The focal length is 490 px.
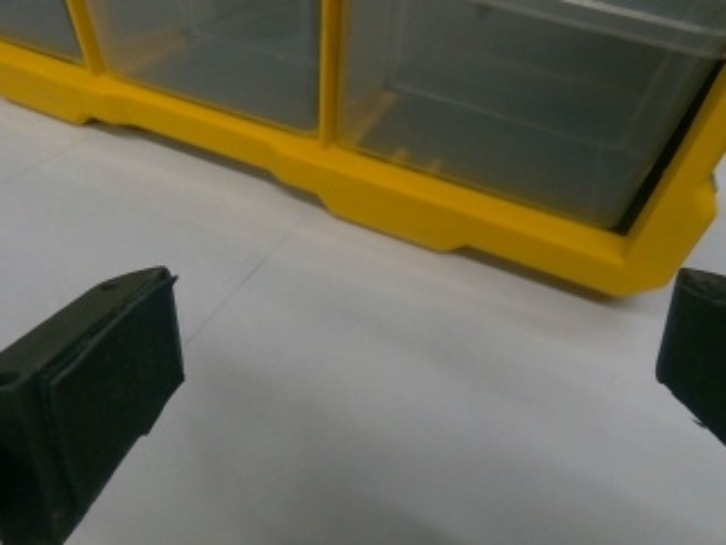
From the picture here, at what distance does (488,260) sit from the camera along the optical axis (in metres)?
0.20

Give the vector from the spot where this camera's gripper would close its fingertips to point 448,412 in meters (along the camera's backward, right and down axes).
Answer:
(-0.035, 0.013, 0.033)

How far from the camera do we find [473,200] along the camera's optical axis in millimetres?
181

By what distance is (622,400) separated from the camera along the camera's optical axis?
0.501 ft

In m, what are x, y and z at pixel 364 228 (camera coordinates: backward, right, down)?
(-0.204, 0.001, -0.018)

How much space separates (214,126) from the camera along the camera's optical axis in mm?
209

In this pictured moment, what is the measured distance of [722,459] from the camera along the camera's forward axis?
0.14 meters

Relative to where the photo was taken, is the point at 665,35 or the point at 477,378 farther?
the point at 477,378

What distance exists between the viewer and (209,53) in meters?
0.20

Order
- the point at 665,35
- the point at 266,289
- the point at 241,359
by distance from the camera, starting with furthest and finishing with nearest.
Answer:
the point at 266,289
the point at 241,359
the point at 665,35

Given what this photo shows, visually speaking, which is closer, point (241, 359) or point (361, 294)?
point (241, 359)

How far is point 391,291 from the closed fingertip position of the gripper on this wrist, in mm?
68

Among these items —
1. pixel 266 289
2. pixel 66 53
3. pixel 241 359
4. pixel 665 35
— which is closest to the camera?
pixel 665 35

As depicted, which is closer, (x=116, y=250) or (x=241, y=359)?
(x=241, y=359)

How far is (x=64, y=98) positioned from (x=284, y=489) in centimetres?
21.2

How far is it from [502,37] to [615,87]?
0.04 meters

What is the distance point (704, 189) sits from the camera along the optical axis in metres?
0.14

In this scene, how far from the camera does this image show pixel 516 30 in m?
0.14

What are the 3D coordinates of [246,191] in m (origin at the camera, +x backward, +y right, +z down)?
(-0.217, -0.051, -0.035)

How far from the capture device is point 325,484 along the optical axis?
0.13 metres

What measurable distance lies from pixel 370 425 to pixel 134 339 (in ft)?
0.28

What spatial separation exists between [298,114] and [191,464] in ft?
0.44

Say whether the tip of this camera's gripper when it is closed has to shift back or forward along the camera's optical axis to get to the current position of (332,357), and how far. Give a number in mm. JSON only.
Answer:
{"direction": "forward", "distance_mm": 46}

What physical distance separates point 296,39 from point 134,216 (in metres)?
0.09

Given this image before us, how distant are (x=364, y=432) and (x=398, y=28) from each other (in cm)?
12.7

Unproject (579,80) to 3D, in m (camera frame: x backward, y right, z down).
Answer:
(-0.146, 0.065, -0.058)

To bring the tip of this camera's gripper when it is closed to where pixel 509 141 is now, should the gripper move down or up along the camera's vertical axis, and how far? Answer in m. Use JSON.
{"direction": "up", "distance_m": 0.053}
